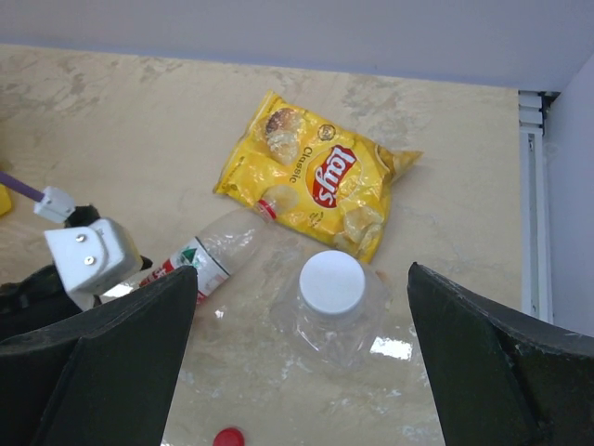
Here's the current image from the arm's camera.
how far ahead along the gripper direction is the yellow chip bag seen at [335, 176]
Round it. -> About 10 inches.
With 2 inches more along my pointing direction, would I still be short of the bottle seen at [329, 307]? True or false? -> False.
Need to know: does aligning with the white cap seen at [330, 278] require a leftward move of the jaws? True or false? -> False.
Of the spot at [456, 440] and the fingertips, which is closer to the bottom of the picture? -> The spot at [456, 440].
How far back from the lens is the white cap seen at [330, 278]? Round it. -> About 8 inches.
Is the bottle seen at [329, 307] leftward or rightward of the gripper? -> Right.
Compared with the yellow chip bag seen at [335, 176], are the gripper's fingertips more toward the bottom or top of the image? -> Bottom.
